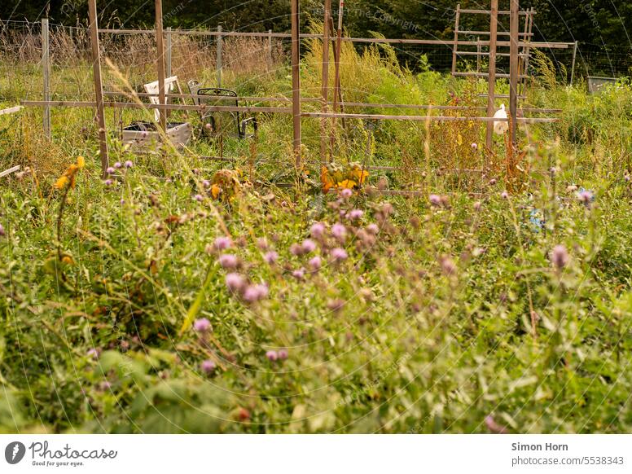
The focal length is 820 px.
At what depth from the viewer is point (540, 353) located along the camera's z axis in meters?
2.06

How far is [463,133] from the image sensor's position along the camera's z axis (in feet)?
16.6

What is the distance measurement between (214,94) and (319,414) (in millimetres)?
7667

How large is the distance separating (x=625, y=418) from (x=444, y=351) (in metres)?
0.47

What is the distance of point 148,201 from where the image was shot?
281cm

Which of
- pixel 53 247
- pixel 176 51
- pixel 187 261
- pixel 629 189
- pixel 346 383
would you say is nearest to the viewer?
pixel 346 383

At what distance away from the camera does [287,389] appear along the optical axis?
197cm

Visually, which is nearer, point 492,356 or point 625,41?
point 492,356

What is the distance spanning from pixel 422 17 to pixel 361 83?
6.58 meters

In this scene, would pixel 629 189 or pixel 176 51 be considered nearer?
pixel 629 189

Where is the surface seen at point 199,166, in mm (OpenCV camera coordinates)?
(-584, -352, 4108)

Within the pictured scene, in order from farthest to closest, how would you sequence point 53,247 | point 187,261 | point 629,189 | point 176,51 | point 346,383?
point 176,51, point 629,189, point 53,247, point 187,261, point 346,383

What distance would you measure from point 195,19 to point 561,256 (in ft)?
53.9

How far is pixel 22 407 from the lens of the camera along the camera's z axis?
2.04 metres

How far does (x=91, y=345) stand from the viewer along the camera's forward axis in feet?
6.94

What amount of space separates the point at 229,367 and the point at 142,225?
80cm

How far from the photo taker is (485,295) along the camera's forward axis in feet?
8.72

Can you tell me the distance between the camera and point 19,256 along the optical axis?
274 centimetres

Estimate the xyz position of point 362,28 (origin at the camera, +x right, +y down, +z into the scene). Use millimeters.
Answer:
(845, -3756, 14838)

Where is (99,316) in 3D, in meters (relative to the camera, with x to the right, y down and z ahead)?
(-0.65, 0.24, 2.49)

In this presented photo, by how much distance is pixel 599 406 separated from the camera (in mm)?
1995

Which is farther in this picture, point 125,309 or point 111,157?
point 111,157

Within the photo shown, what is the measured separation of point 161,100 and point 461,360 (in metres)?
4.87
